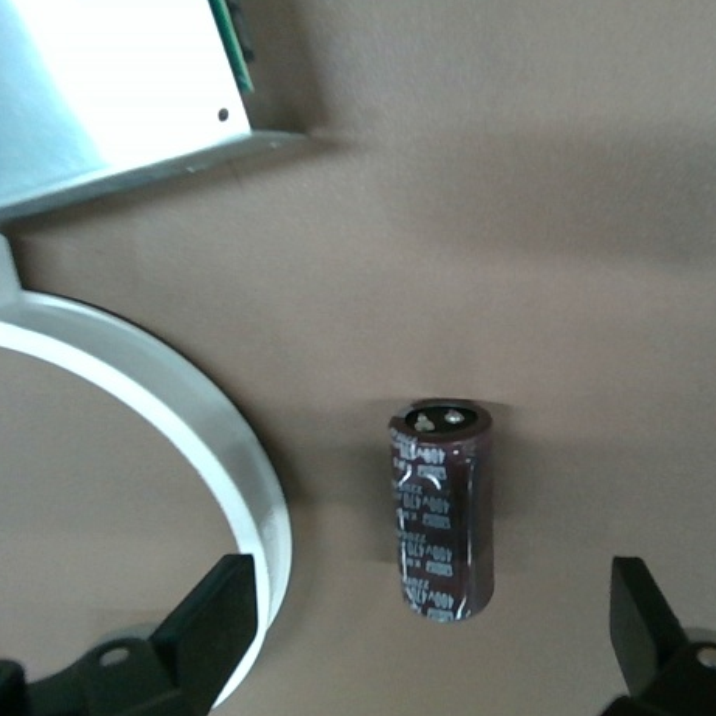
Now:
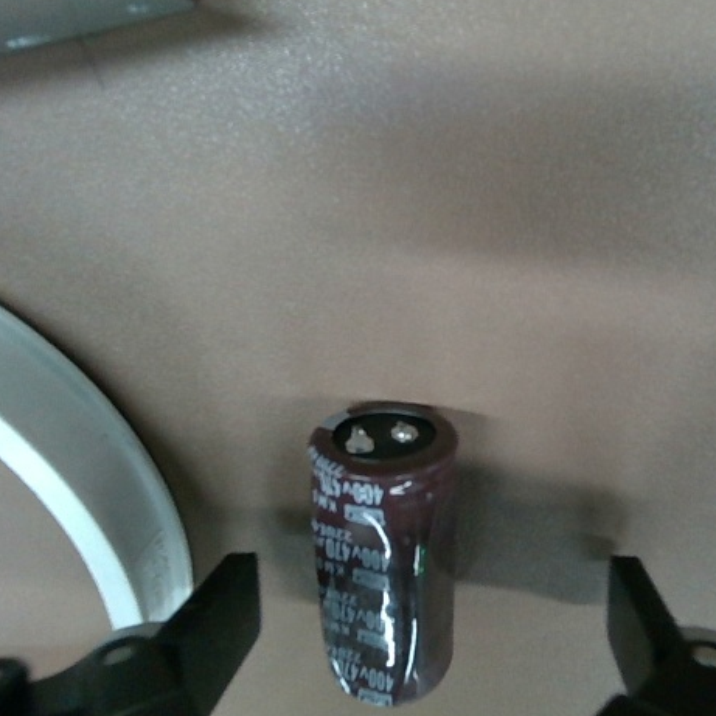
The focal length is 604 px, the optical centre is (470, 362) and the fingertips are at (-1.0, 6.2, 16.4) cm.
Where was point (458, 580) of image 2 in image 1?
[500, 525]
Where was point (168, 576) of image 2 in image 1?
[277, 540]
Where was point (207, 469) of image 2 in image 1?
[305, 457]
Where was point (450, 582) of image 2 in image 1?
[492, 528]
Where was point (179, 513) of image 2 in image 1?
[282, 494]
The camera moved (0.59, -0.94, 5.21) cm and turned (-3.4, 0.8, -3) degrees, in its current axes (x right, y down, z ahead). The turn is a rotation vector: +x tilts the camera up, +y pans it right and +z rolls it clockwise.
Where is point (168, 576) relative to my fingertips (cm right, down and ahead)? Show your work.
In image 1: (277, 540)
Lens distortion: small
Corrected for the turn = (277, 540) rotated by (3.4, -0.8, 3) degrees = (263, 492)
Parallax in x = 263 - 168 = 95 px
Pixels from centre = 263 - 470 = -207 px
Depth = (focal length * move right - pixels from centre * move ahead) / parallax = (604 * 0.59 - (-207) * 5.21) / 95 = (356.36 - (-1078.47)) / 95 = 1434.83 / 95 = 15.1 cm
Right of the camera ≈ -7.6 cm
Down from the camera ≈ 5.5 cm
Offset = (right, down, depth) - fingertips = (-7.6, 5.5, 15.1) - (-1.0, 6.2, 16.4) = (-6.6, -0.7, -1.3) cm
Is that point where the fingertips would close? no
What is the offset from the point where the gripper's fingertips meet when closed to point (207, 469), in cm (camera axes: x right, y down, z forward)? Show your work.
In image 1: (305, 457)
Lens distortion: small
Corrected for the turn = (305, 457) rotated by (3.4, -0.8, 3) degrees = (293, 412)
Parallax in x = 293 - 207 = 86 px
Pixels from centre = 293 - 470 = -177 px
Depth = (focal length * move right - pixels from centre * move ahead) / parallax = (604 * 0.59 - (-177) * 5.21) / 86 = (356.36 - (-922.17)) / 86 = 1278.53 / 86 = 14.9 cm
Right of the camera = (x - centre x) * depth / focal length = (207 - 470) * 14.9 / 604 = -6.5 cm
Down from the camera = (y - centre y) * depth / focal length = (469 - 362) * 14.9 / 604 = 2.6 cm
Offset = (right, down, depth) - fingertips = (-6.5, 2.6, 14.9) - (-1.0, 6.2, 16.4) = (-5.5, -3.6, -1.5) cm
Is that point where the fingertips would close? no
